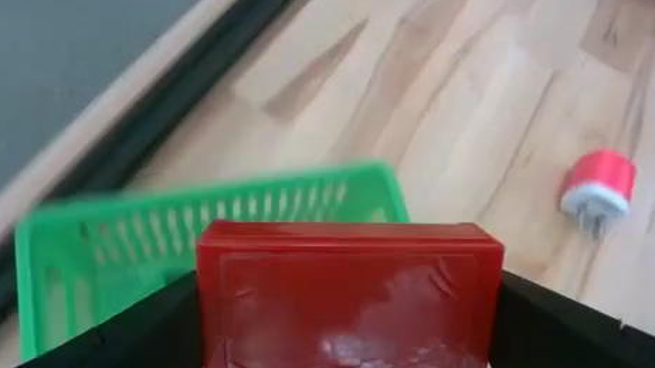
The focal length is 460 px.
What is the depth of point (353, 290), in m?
0.091
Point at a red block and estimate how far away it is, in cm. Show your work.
Location: (349, 305)
Opposite edges: (201, 304), (493, 307)
Span in the image = √((493 − 201)² + (307 − 304)²) = 292 px
Real span ≈ 6.0 cm
Depth = focal length × real span ÷ span in the image = 460 × 6.0 ÷ 292 = 9.5 cm
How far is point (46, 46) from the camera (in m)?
1.237
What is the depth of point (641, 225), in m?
0.292
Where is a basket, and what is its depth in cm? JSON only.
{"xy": [107, 249], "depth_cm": 20.4}
